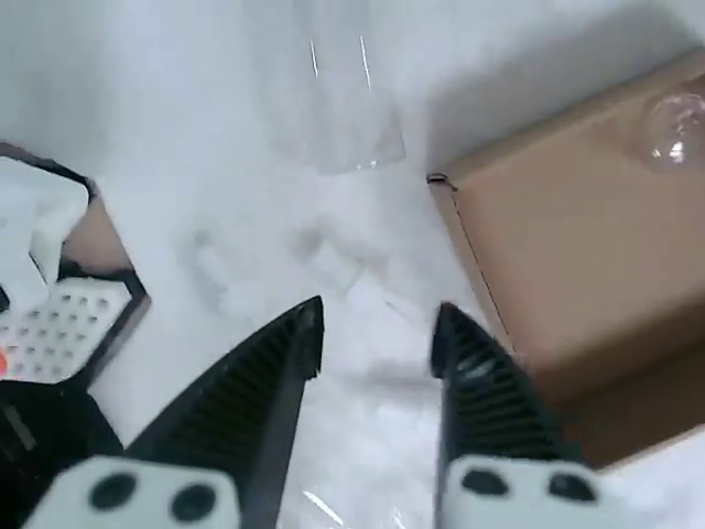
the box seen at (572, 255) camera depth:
0.26m.
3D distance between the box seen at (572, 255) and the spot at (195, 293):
0.20m.
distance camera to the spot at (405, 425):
0.28m.
